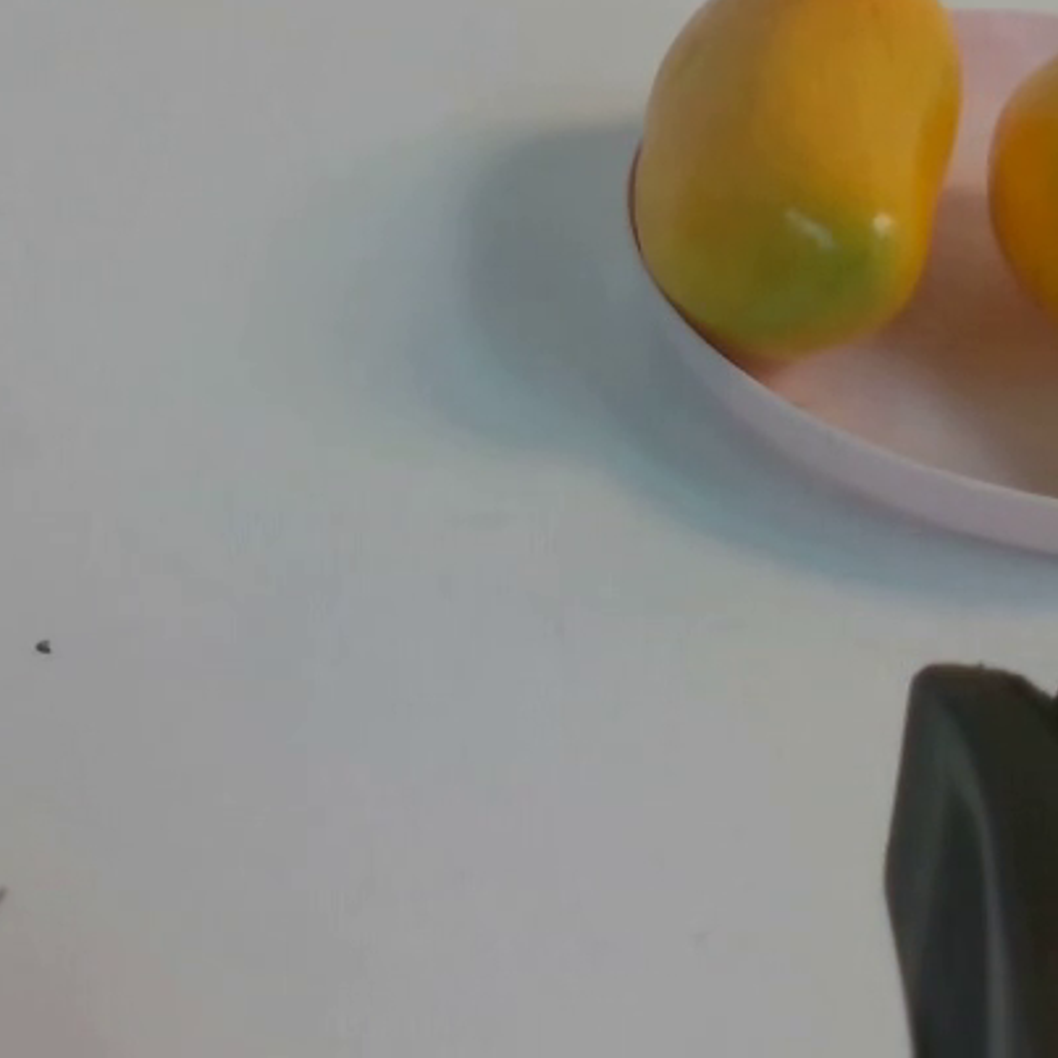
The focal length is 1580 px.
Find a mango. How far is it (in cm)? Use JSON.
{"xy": [804, 101], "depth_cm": 29.1}
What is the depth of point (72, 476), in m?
0.32
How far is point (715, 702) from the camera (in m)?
0.27
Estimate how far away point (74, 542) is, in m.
0.30
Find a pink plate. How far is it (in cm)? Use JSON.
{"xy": [967, 416], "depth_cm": 31.8}
